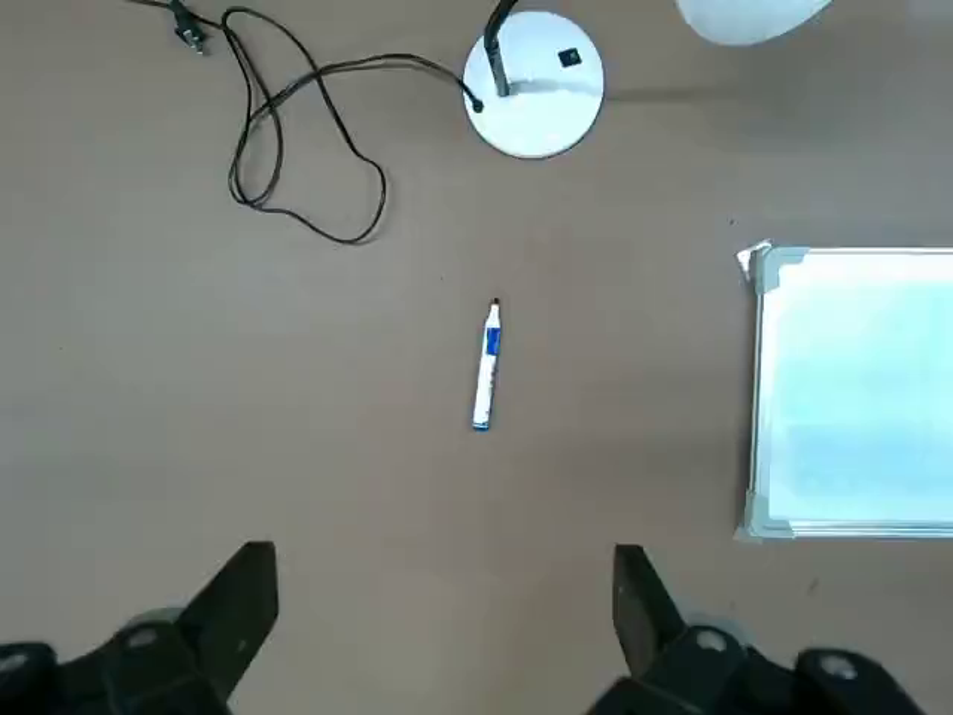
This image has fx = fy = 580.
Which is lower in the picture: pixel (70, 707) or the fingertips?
Pixel (70, 707).
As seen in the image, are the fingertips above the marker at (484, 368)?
No.
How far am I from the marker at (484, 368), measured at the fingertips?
0.441 m.
